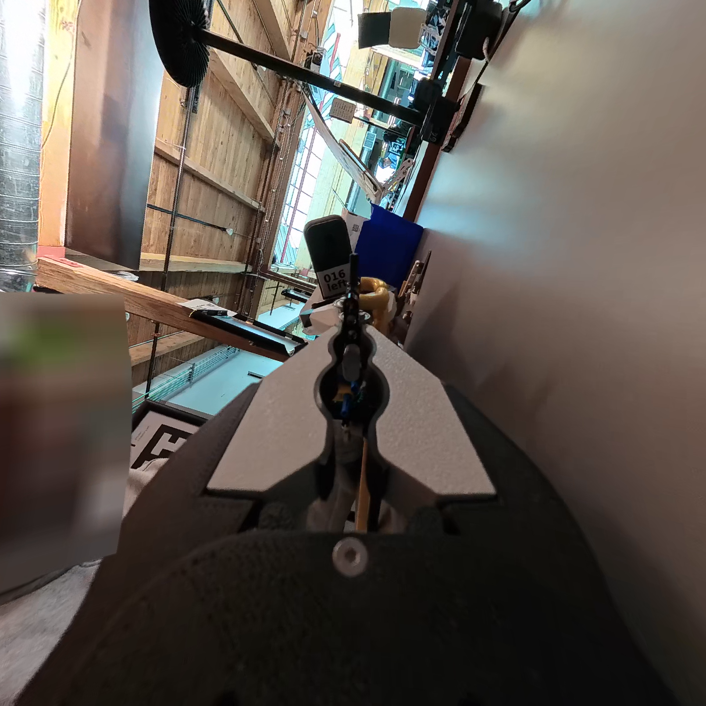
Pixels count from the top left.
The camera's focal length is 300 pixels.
Is it point x=194, y=252 or point x=169, y=322 that's farther from the camera?
(A) point x=194, y=252 (B) point x=169, y=322
-> A
Less than 100 centimeters between the lens and point x=402, y=8?
(A) No (B) Yes
-> A
Estimate the distance between the camera and point x=602, y=22.
(A) 22 centimeters (B) 15 centimeters (C) 10 centimeters
-> B
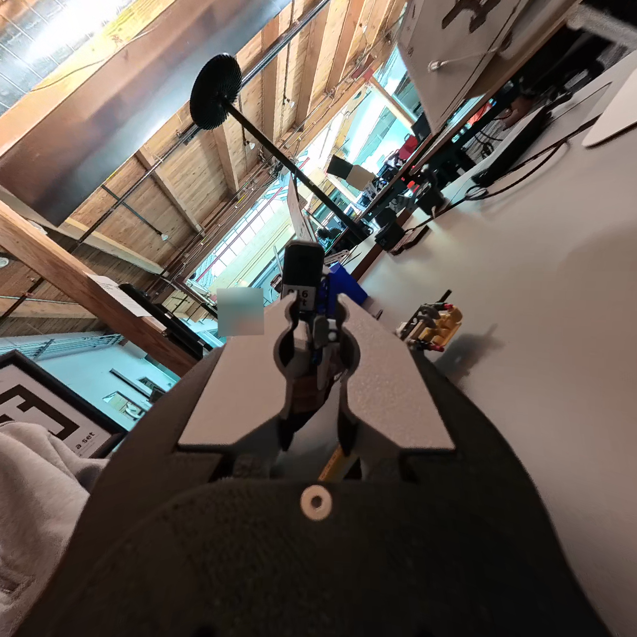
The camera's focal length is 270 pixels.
Is it point x=410, y=248 or point x=251, y=16 that's farther from the camera?
(A) point x=251, y=16 (B) point x=410, y=248
-> A
Less than 600 centimeters between the lens and point x=392, y=196?
(A) Yes (B) No
-> A
Estimate the distance between the camera and point x=535, y=371.
(A) 16 centimeters (B) 28 centimeters (C) 81 centimeters (D) 47 centimeters
-> A
